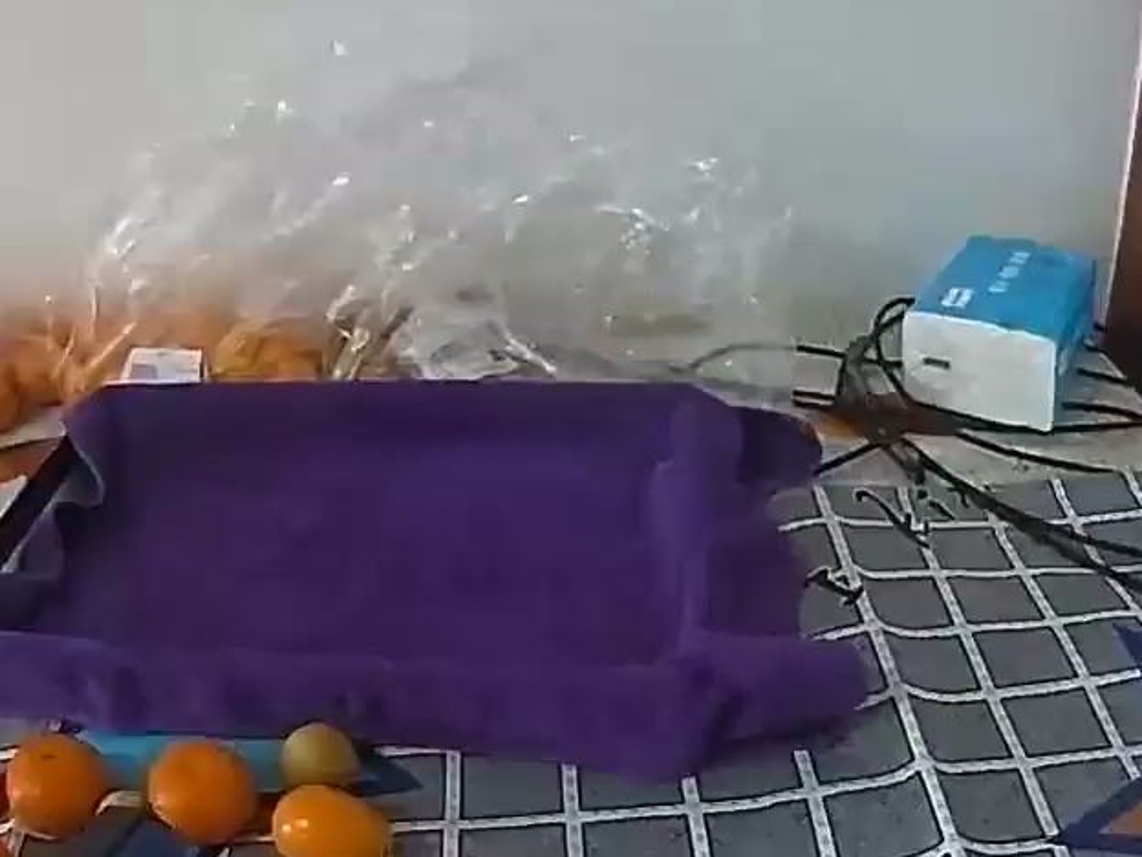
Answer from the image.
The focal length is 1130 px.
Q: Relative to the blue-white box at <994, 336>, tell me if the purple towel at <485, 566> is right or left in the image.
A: left
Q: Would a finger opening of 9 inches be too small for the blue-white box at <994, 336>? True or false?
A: false
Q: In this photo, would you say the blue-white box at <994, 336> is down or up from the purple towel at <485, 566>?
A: up
